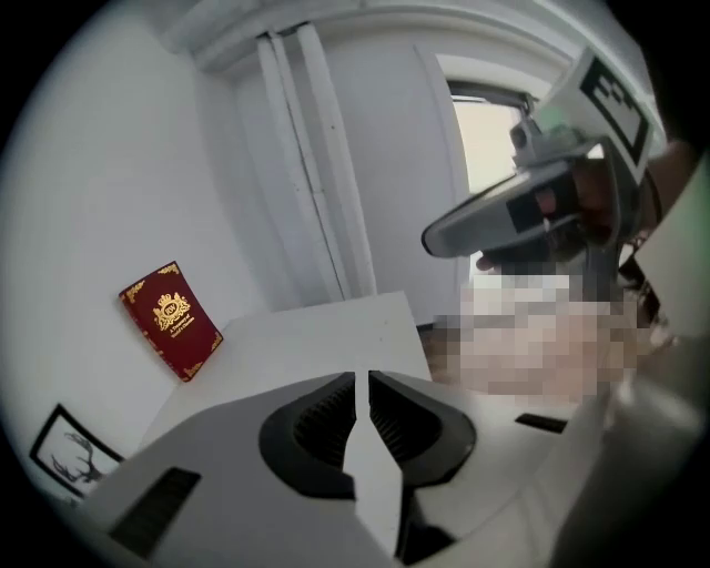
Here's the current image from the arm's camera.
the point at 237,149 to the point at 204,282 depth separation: 6.3 inches
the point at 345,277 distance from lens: 32.8 inches
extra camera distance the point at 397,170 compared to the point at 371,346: 16.9 inches
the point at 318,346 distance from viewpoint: 13.3 inches
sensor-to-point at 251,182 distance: 28.2 inches
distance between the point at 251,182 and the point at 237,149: 7.7 inches
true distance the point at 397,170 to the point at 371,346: 33.2 inches
